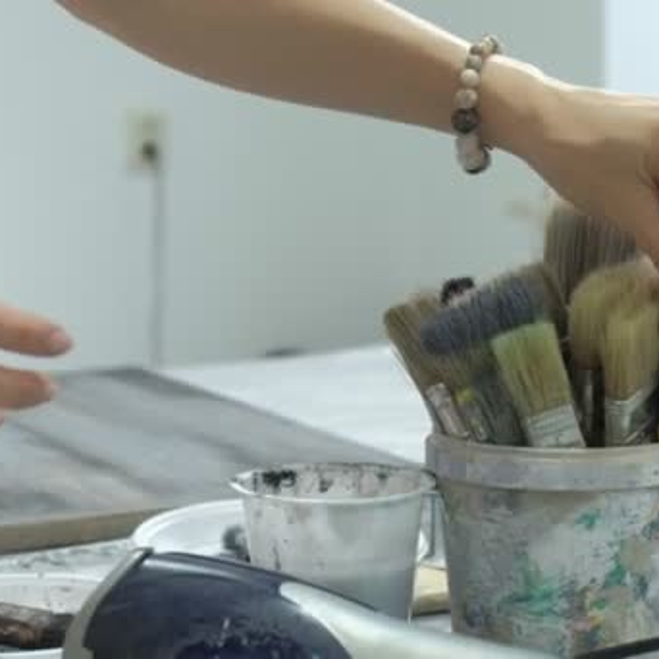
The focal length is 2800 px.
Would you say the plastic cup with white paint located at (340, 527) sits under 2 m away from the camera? yes
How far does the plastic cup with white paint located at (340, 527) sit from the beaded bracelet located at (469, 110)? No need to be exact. about 0.3 m
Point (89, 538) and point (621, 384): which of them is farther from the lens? point (89, 538)
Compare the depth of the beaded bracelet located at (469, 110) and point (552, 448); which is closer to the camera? point (552, 448)
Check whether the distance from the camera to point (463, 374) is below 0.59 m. no
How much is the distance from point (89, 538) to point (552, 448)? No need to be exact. about 0.4 m
